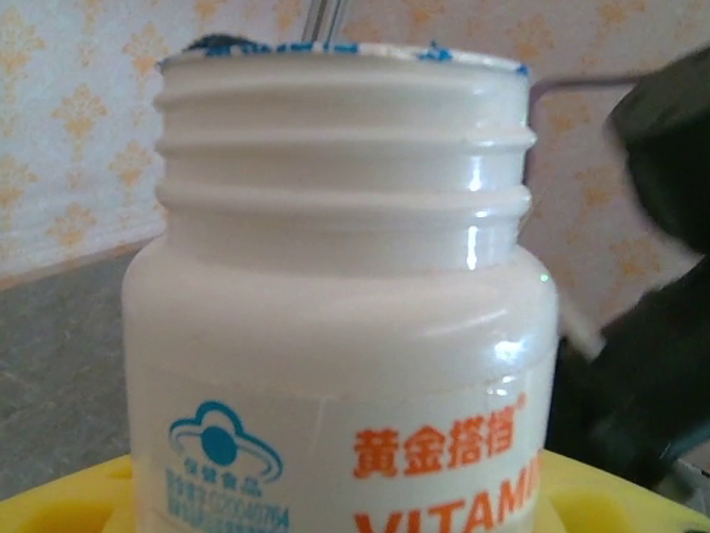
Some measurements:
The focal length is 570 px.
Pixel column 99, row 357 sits 19 in from the camera.
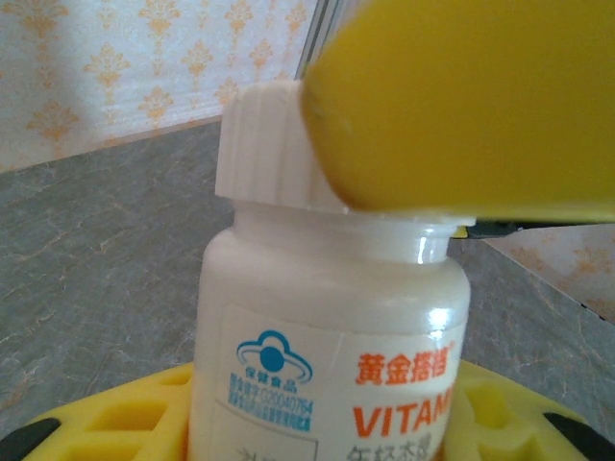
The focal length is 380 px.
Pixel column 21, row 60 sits 15 in from the camera.
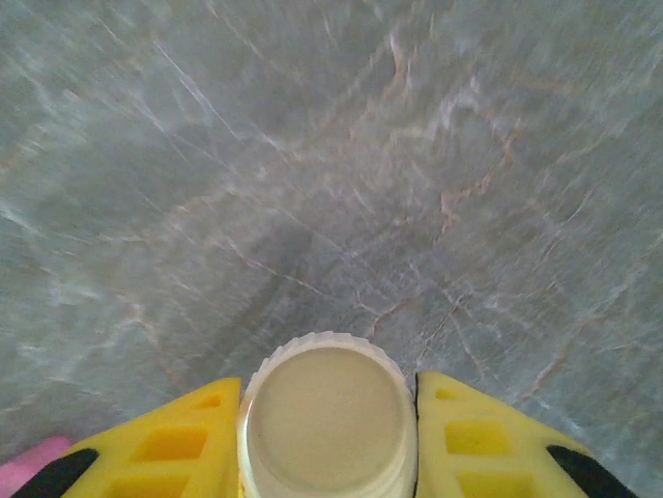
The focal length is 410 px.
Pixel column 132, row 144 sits 5 in from the camera.
